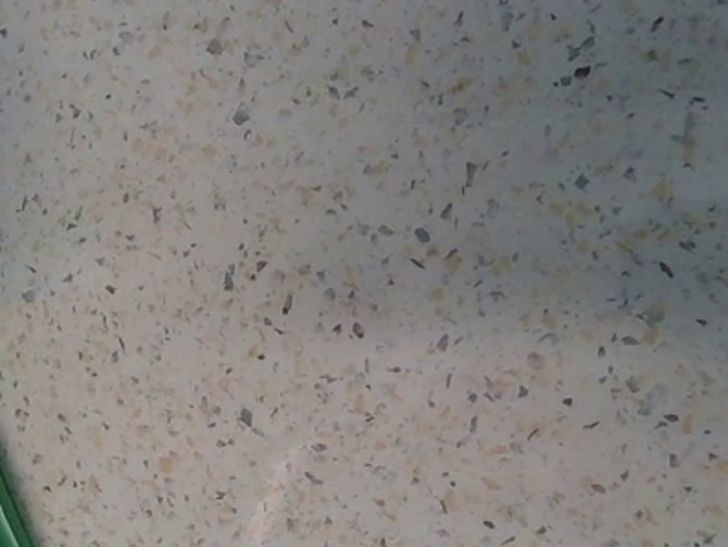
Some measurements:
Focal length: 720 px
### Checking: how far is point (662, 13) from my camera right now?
The distance between the lens and point (662, 13) is 0.129 m.

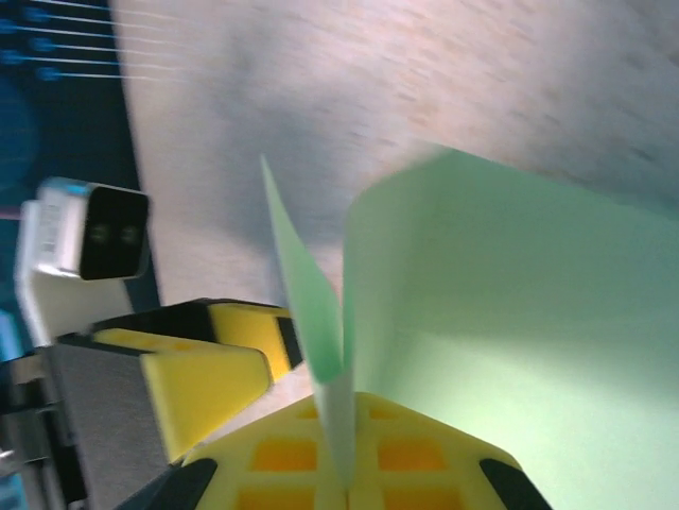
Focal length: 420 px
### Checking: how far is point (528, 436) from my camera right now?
The distance between the lens and point (528, 436) is 0.127 m.

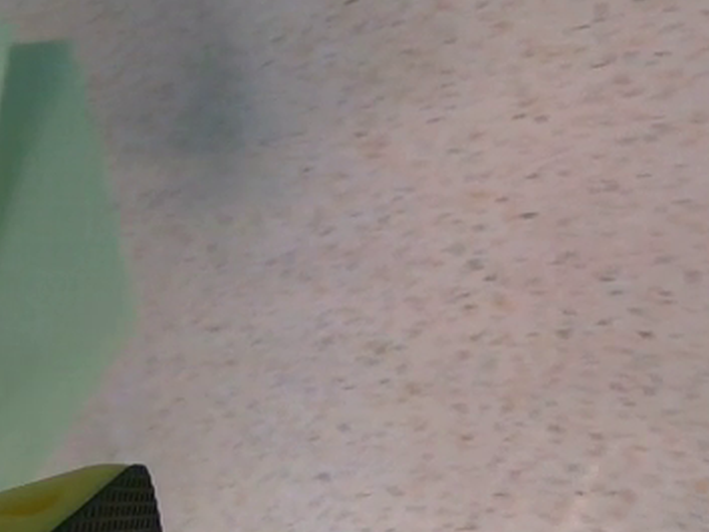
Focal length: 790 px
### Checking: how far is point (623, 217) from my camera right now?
The distance between the lens and point (623, 217) is 0.226 m.

